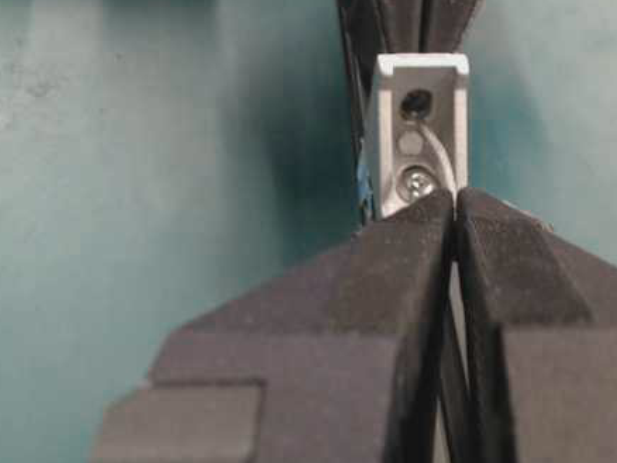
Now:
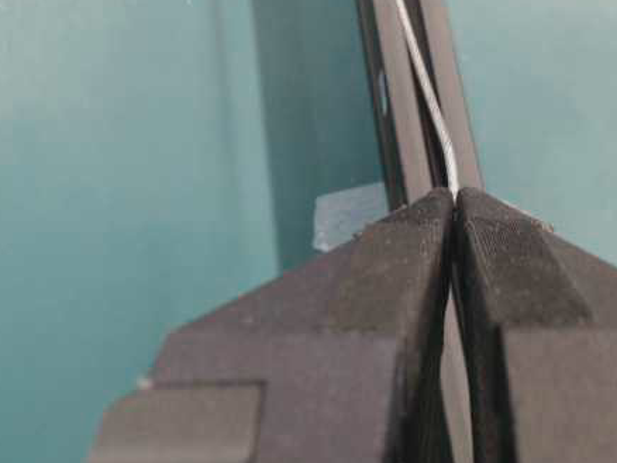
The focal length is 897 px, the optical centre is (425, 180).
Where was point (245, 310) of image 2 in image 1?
on the gripper
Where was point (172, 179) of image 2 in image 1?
out of view
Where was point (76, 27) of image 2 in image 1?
out of view
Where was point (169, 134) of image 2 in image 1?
out of view
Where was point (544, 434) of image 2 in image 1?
on the gripper
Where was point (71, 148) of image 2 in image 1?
out of view
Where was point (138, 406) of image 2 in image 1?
on the gripper
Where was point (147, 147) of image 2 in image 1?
out of view
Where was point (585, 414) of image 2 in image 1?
on the gripper
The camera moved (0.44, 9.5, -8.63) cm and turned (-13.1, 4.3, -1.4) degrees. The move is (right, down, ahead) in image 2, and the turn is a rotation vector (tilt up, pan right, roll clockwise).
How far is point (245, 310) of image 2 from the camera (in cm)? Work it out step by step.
In image 1: it moves with the camera, so can't triangulate
Estimated depth ~ 7.6 cm
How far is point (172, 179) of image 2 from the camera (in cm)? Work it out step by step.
In image 1: out of view, so can't triangulate
Estimated depth ~ 24.0 cm
